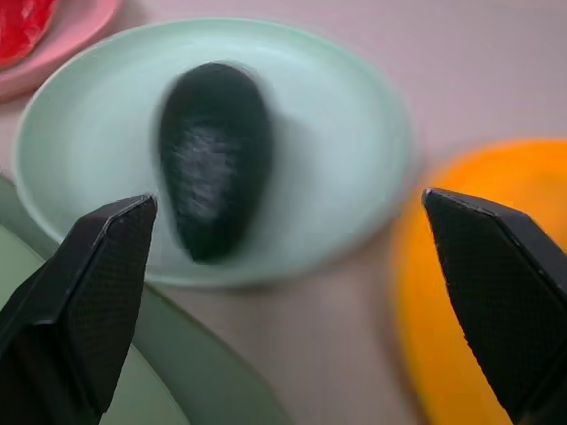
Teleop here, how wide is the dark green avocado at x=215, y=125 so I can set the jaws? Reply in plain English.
Looks like 46 mm.
